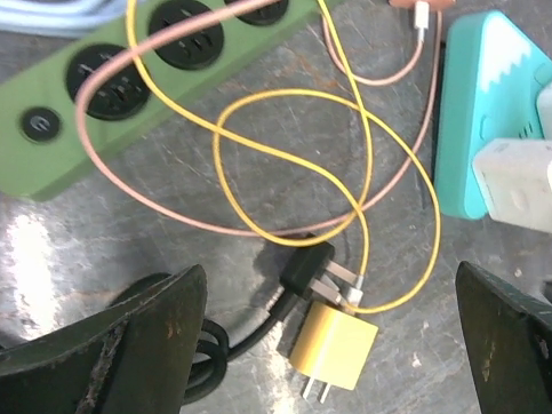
Listing the green power strip located at <30, 168> and the white cube socket located at <530, 180> by position from left to right, someone accidentally reversed the order. Which ended up last, the white cube socket located at <530, 180> or the green power strip located at <30, 168>? -> The green power strip.
Suppose the white cube socket located at <530, 180> is dragged straight away from the green power strip located at <30, 168>. Which way does it move in the camera's view, left or right? -> Right.
The teal mountain-shaped power strip located at <497, 71> lands on which side, left or right, if the image is flipped side-to-side? -> Left.
Should a person facing the camera turn right to look at the teal mountain-shaped power strip located at <497, 71>? -> No.
